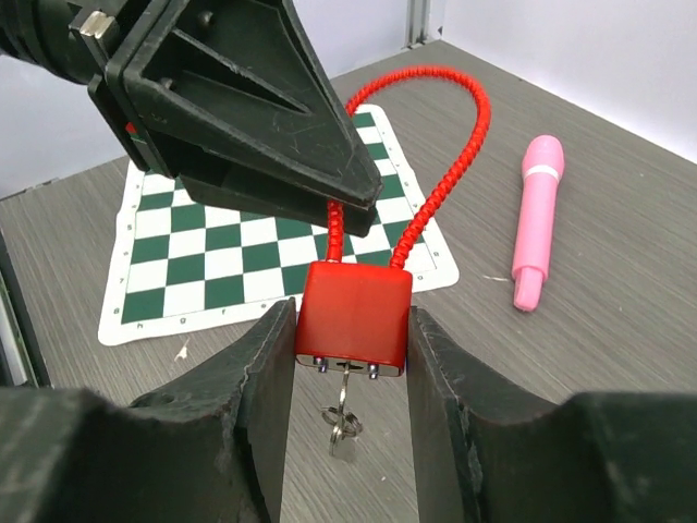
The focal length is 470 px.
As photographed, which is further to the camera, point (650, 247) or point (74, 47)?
point (650, 247)

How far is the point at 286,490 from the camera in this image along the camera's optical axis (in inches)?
12.91

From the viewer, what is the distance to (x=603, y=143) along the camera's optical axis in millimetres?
592

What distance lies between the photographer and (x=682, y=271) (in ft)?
1.460

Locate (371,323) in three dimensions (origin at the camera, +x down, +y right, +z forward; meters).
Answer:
(0.018, 0.007, 0.136)

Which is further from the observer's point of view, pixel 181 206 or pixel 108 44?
pixel 181 206

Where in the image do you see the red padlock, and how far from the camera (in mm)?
[353, 314], 137 mm

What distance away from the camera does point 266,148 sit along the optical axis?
0.148m

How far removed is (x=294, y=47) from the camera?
163 millimetres

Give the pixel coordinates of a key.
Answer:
[342, 412]

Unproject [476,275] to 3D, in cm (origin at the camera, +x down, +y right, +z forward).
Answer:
(1.3, 12.3, 45.1)

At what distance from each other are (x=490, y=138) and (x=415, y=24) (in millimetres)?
360

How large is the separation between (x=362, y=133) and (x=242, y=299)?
0.292 metres

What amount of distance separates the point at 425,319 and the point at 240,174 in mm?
96

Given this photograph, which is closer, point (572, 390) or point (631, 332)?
point (572, 390)

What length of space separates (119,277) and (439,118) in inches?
17.42

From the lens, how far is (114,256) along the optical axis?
0.482 m

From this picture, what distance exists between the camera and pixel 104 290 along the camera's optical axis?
45.5 centimetres

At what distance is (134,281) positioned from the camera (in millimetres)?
459
